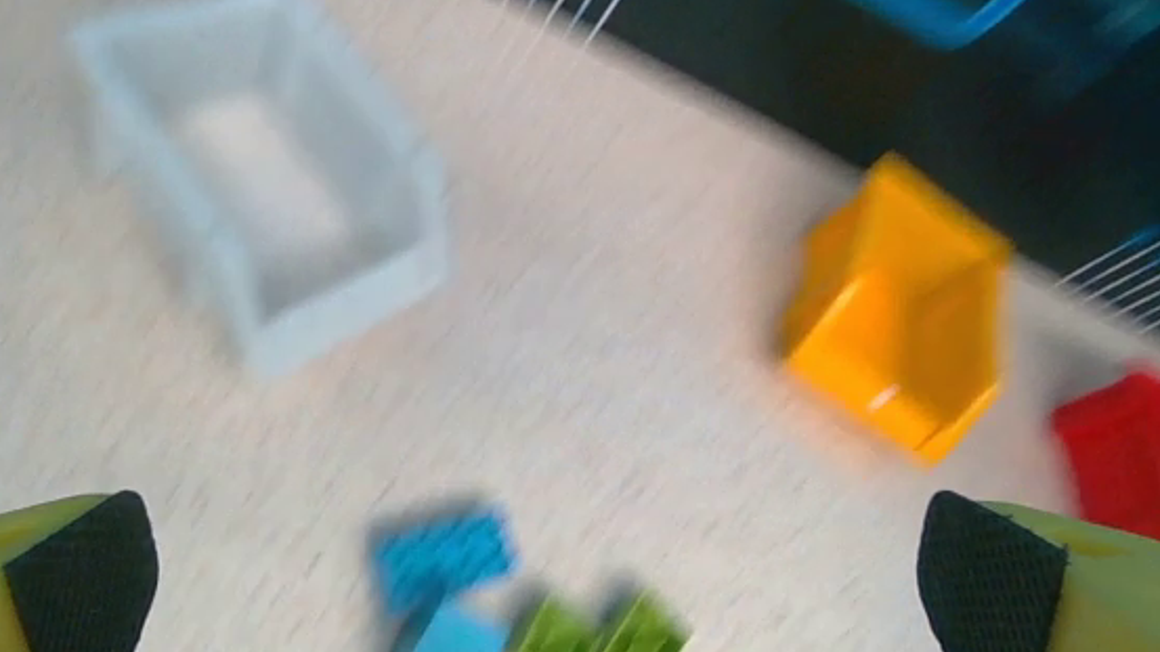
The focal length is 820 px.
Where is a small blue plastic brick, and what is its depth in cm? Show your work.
Pixel: (445, 556)
Edge pixels: (378, 579), (505, 536)
Apparent size = sqrt((505 - 378)^2 + (579 - 536)^2) = 134 px
Physical size ≈ 6.3 cm
Depth = focal length * physical size / apparent size = 820 * 6.3 / 134 = 38.6 cm
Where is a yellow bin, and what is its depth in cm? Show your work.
Pixel: (892, 319)
Edge pixels: (808, 235), (1000, 382)
Apparent size = sqrt((1000 - 808)^2 + (382 - 235)^2) = 242 px
Physical size ≈ 16.8 cm
Depth = focal length * physical size / apparent size = 820 * 16.8 / 242 = 56.9 cm
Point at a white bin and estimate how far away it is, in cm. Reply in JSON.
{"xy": [286, 179], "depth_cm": 46.5}
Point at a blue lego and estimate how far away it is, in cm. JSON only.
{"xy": [449, 648], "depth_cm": 32.9}
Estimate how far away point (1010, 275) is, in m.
0.734
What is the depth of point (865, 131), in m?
0.676
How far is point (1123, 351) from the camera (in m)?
0.746
